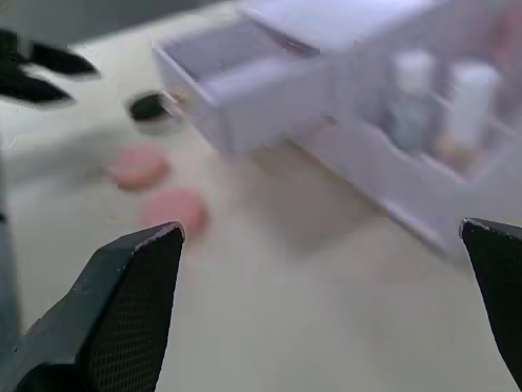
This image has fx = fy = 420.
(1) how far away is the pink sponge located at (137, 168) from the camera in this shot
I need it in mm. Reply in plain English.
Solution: In camera coordinates, the pink sponge located at (137, 168) has a depth of 404 mm.
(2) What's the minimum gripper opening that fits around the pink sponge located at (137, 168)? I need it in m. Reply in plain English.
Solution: To fit around the pink sponge located at (137, 168), the fingers should spread 0.057 m.
